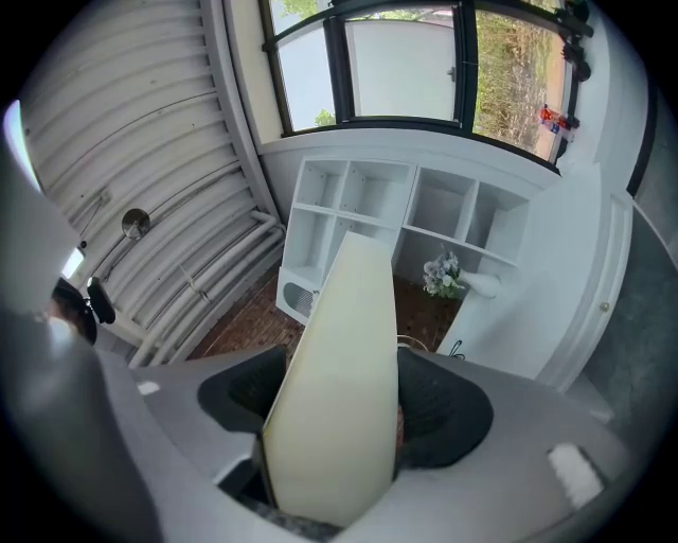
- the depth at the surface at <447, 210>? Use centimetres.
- It's 77.9cm away.
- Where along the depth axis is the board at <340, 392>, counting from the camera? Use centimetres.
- I'd estimate 6.9cm.
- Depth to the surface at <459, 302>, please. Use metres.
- About 1.131m.
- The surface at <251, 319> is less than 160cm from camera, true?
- yep
